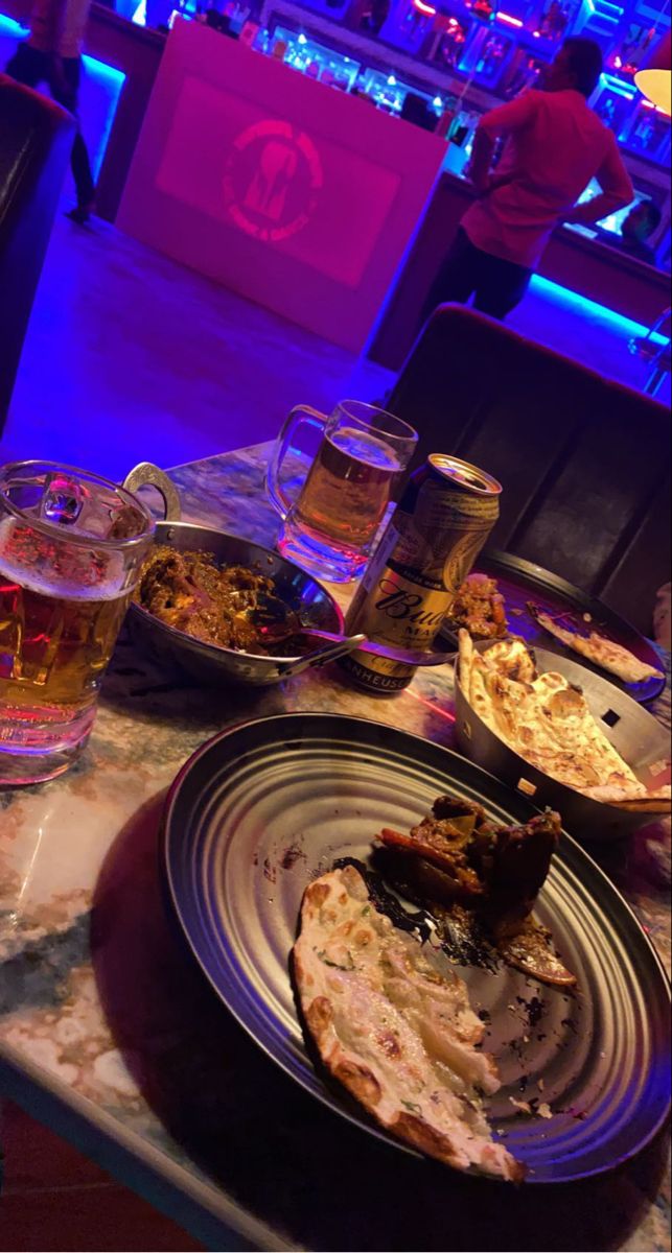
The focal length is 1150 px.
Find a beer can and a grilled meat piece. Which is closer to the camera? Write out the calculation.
Beer can: at (419, 565), depth ≈ 70.6 cm
Grilled meat piece: at (474, 858), depth ≈ 60.5 cm
Comparison: 60.5 < 70.6
Answer: grilled meat piece
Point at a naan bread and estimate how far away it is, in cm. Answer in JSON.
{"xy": [394, 1026], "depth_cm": 51.6}
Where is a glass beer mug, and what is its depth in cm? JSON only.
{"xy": [340, 487], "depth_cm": 87.6}
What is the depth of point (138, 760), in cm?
62.3
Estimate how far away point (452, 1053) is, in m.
0.52
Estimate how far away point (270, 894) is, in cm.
55.5
